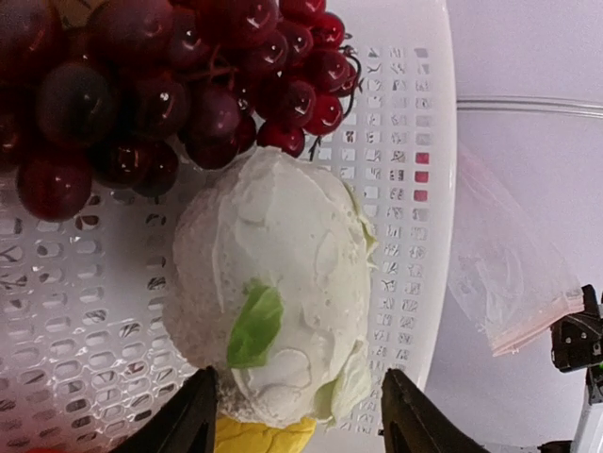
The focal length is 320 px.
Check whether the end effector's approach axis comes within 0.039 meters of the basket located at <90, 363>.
no
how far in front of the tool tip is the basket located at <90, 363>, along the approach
8 millimeters
